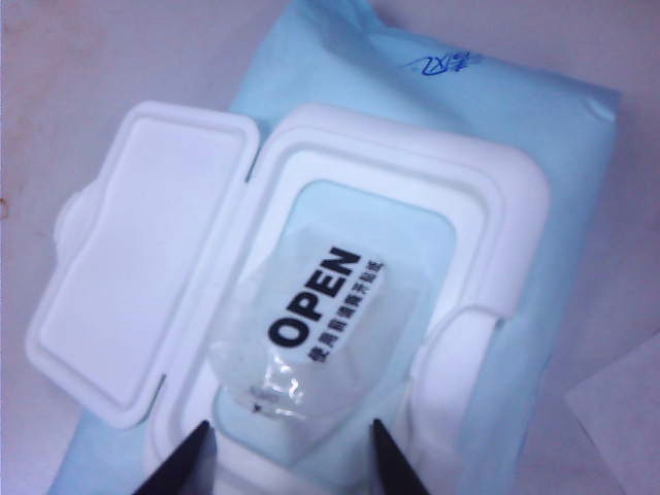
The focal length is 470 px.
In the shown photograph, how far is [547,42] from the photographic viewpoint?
0.188m

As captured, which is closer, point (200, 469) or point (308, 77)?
point (200, 469)

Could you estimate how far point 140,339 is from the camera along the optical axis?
13.4cm

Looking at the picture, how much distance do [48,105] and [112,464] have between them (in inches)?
6.37

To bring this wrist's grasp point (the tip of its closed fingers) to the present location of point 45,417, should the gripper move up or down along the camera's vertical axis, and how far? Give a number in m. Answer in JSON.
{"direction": "down", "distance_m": 0.027}

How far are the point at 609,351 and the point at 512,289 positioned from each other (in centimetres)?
7.6

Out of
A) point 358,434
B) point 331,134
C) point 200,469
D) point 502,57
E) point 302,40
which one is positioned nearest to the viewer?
point 200,469

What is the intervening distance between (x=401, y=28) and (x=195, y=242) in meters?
0.129

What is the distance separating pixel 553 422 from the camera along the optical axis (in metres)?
0.157

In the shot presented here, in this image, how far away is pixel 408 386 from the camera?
0.110m

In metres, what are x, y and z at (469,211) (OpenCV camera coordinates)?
(0.033, -0.008, 0.117)

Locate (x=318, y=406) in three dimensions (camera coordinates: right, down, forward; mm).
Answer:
(-4, 33, 97)

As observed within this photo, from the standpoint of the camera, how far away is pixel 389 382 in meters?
0.111

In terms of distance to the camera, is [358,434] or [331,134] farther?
[331,134]

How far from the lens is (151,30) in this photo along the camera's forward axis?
21.3 cm

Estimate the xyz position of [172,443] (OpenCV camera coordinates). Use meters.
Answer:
(-0.042, 0.051, 0.122)

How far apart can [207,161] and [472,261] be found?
8.3 centimetres

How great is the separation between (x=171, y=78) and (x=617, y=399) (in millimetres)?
212

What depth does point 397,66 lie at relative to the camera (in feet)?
0.510

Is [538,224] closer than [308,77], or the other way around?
[538,224]

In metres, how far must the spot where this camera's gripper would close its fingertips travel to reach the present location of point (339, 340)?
0.020

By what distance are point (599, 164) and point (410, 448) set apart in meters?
0.089

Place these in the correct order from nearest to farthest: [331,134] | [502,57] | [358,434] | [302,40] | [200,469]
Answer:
[200,469] → [358,434] → [331,134] → [302,40] → [502,57]

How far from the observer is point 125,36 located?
0.214m

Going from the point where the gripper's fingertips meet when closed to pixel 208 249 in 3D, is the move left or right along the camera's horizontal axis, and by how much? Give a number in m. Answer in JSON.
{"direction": "left", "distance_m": 0.027}

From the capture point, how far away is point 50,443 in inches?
6.87

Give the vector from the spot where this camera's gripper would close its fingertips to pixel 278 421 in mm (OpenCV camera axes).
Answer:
(-5, 6, 20)
